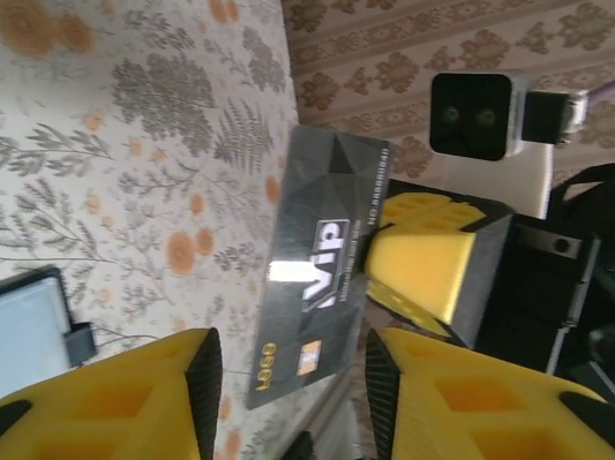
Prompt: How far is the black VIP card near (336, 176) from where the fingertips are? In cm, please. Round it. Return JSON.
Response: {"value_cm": 6}

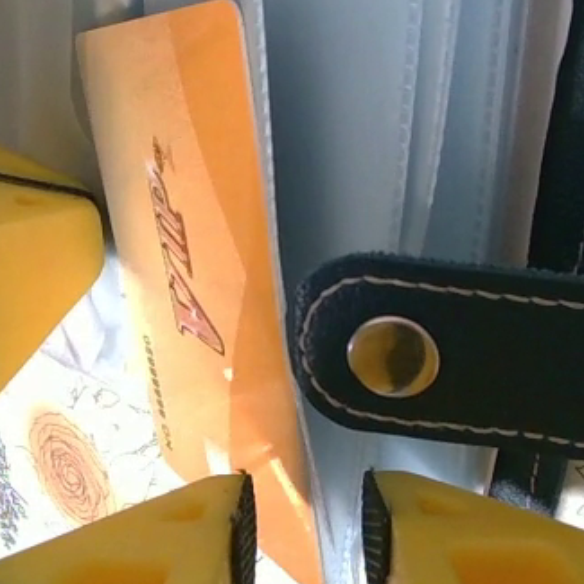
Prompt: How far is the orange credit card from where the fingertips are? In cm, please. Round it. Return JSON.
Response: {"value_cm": 6}

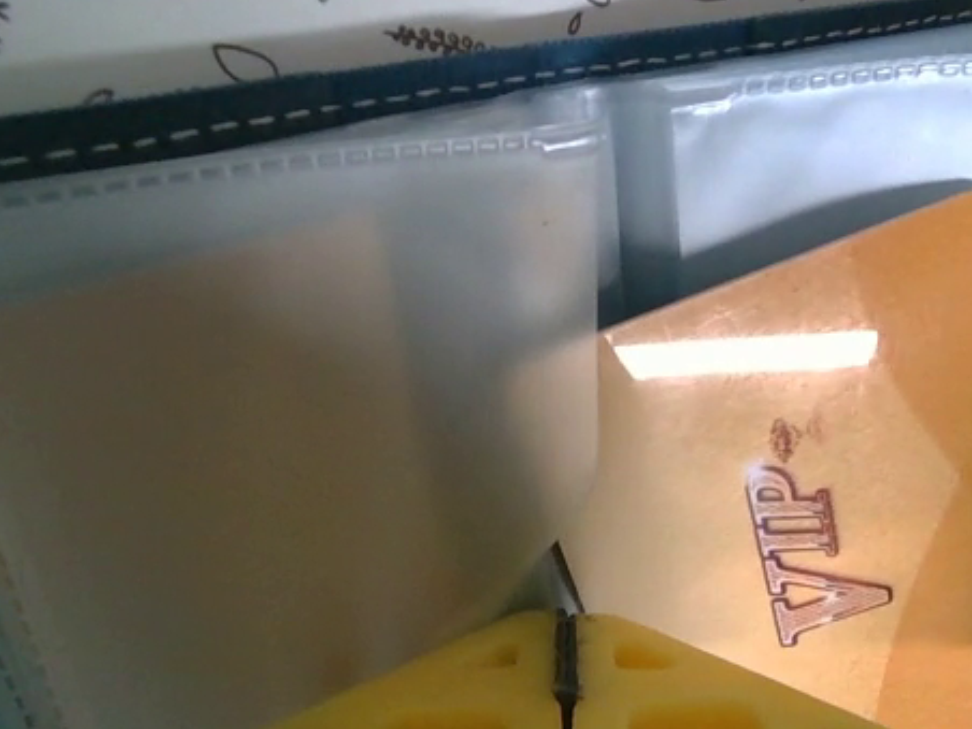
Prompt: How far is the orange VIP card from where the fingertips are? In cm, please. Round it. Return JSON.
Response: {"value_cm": 3}

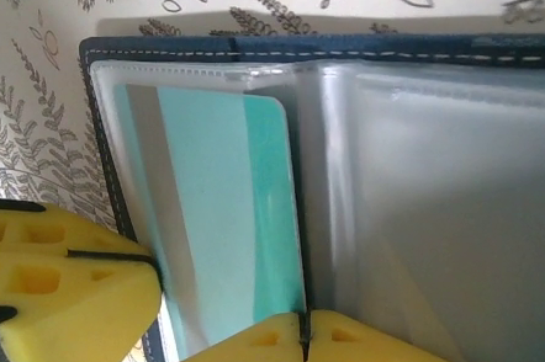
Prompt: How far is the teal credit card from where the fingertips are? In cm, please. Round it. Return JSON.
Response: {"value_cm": 4}

